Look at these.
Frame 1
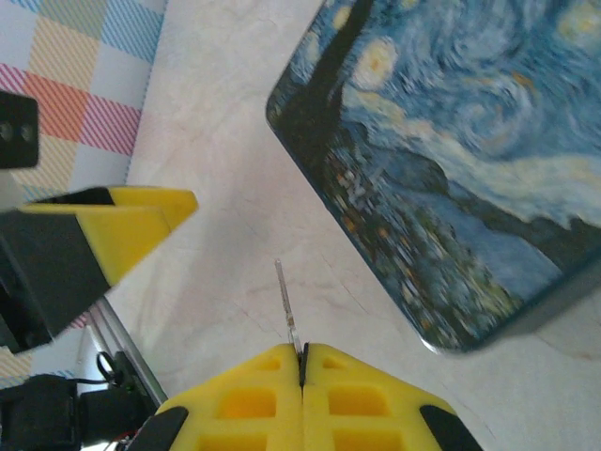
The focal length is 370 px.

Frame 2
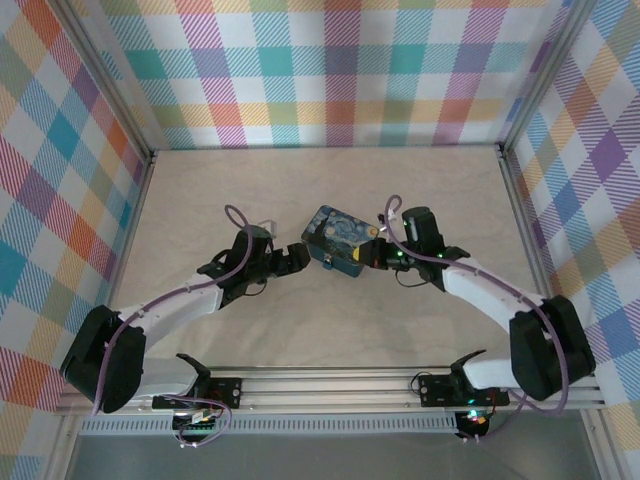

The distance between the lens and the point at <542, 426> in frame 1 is 16.1 centimetres.
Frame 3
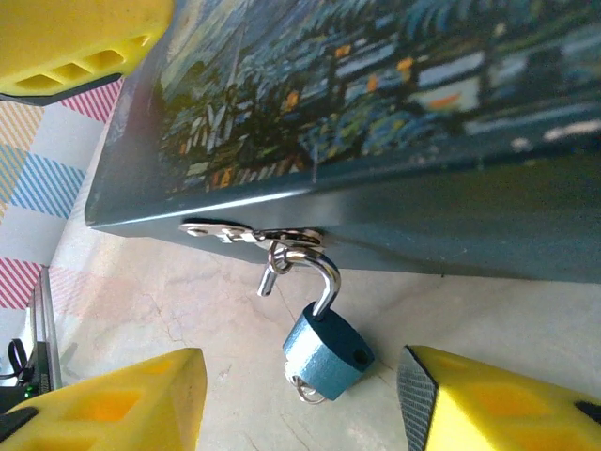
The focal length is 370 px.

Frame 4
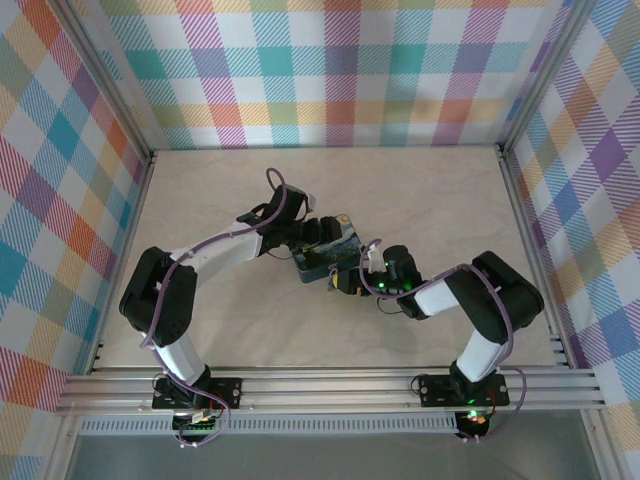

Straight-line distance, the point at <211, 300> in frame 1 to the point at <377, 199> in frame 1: 27.2 centimetres.
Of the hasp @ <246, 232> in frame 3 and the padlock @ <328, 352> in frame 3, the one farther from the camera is the padlock.
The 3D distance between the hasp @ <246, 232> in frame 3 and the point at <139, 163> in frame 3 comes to 4.7 centimetres.
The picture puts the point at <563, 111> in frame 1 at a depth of 10.6 centimetres.
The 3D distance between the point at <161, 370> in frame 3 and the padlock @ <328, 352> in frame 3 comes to 4.5 centimetres.
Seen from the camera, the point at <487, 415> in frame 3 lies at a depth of 6.2 centimetres.
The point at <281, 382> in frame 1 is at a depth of 7.2 centimetres.
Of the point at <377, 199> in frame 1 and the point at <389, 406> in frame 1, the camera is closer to the point at <389, 406> in frame 1.
